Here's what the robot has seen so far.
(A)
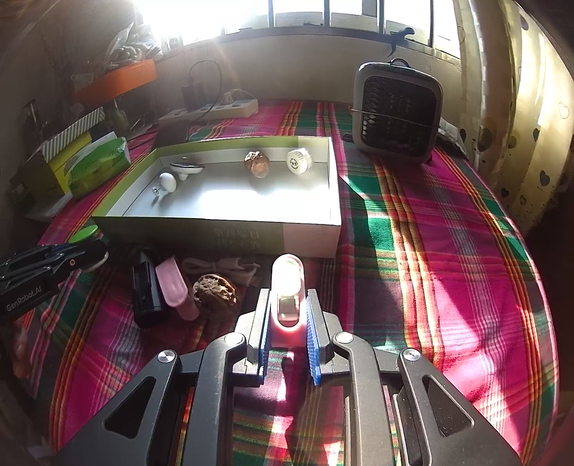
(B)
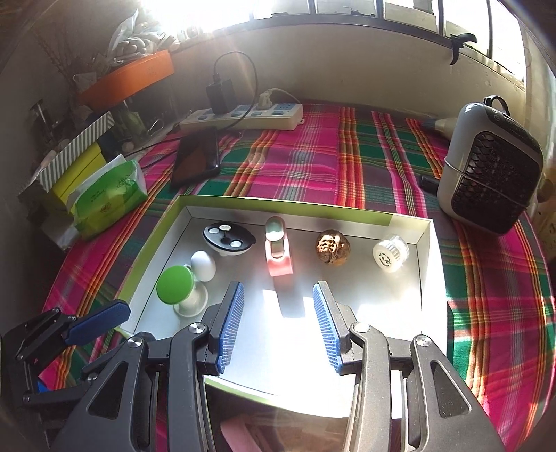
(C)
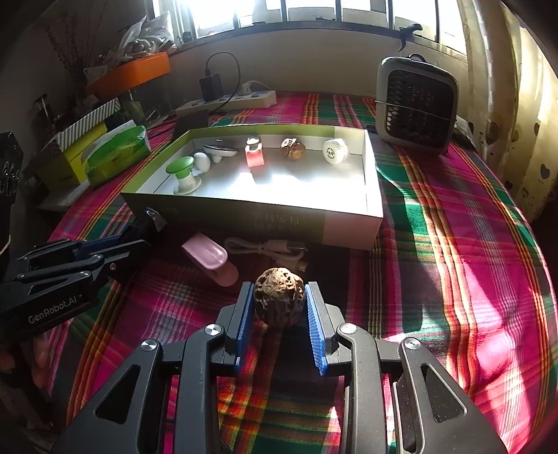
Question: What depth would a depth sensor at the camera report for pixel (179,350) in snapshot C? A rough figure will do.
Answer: 7cm

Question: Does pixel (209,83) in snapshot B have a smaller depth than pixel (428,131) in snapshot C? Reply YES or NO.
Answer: NO

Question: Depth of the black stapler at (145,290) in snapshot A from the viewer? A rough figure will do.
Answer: 13cm

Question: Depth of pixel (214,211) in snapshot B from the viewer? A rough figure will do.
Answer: 21cm

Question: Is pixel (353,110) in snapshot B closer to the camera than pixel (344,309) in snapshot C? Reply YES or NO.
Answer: NO

